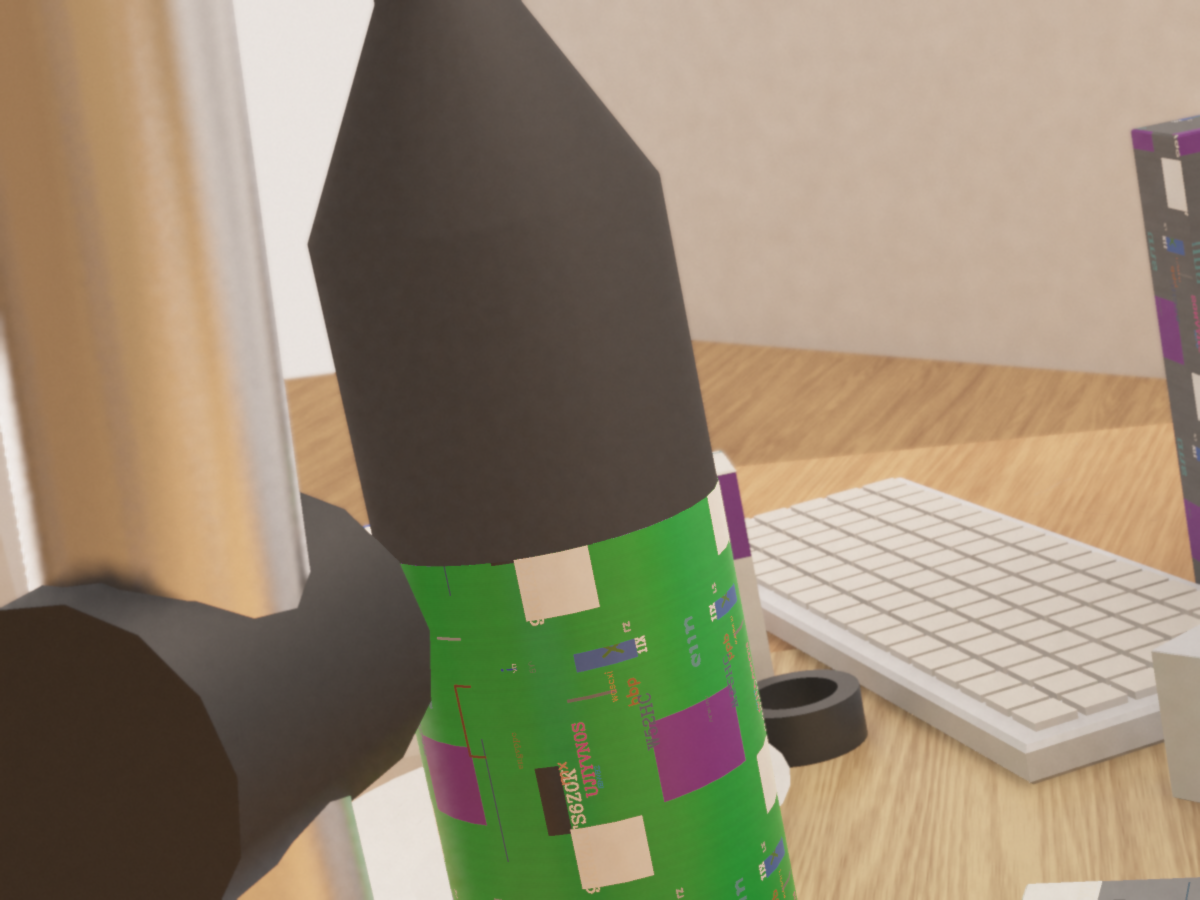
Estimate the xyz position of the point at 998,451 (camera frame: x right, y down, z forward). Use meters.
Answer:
(0.206, 0.001, 1.175)

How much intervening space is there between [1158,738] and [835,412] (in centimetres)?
363.1

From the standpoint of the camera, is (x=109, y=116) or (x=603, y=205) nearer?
(x=109, y=116)

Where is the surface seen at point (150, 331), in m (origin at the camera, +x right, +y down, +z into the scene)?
(-0.065, -0.017, 0.329)

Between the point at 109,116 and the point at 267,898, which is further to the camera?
the point at 267,898

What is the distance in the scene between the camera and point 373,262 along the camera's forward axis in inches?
20.57

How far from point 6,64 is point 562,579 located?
0.785ft

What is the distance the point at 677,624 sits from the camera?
0.544 metres

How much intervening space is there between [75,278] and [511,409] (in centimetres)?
20.4

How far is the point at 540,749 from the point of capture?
54.1 cm

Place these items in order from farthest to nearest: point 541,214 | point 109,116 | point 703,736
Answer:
point 703,736, point 541,214, point 109,116

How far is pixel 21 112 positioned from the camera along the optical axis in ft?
1.054

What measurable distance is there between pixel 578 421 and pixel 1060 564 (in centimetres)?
43.7

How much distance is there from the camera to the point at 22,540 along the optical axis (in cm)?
34.7

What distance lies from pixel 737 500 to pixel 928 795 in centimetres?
14.1

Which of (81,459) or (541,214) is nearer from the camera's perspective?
(81,459)

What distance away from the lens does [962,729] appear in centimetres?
78.0

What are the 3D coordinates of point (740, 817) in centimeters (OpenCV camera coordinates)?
(3.5, 9.1, 56.0)

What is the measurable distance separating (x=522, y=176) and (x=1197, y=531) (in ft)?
1.457

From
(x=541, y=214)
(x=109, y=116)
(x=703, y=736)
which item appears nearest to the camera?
(x=109, y=116)

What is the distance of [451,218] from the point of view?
0.515 meters

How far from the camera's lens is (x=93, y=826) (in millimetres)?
340

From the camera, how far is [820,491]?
1.166m
